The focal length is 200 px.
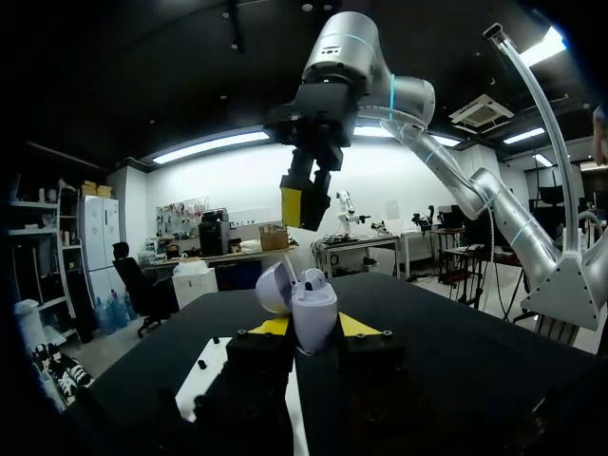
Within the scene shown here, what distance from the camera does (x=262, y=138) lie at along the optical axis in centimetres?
277.6

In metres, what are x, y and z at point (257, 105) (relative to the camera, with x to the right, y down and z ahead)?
(-0.976, -2.167, 2.621)

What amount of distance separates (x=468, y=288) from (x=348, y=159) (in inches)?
107.84

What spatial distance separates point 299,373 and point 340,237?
2.40 m

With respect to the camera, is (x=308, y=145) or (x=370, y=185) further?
(x=370, y=185)

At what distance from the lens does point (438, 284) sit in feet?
8.07

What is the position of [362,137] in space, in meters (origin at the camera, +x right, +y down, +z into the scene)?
(0.801, -1.851, 3.234)

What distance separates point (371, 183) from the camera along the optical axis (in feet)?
10.57

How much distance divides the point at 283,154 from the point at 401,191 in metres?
2.13

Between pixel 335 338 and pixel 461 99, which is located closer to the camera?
pixel 335 338

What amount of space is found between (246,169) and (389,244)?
8.256 ft

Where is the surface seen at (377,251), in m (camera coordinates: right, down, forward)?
(0.948, 0.188, 3.100)

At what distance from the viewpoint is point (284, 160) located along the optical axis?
308.0 cm

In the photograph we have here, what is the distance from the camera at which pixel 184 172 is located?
2881mm

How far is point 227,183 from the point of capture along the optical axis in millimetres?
2970

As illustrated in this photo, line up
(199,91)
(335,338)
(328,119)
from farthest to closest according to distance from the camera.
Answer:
(199,91), (328,119), (335,338)

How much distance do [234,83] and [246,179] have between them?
5.364ft

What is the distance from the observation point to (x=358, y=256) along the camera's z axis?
3245mm

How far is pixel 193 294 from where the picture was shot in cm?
184.0

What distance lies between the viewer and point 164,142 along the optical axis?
96.30 inches

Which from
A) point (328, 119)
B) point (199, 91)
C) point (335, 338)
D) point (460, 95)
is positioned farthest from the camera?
point (460, 95)

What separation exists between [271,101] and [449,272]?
3.81m

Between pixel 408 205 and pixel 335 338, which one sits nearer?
pixel 335 338
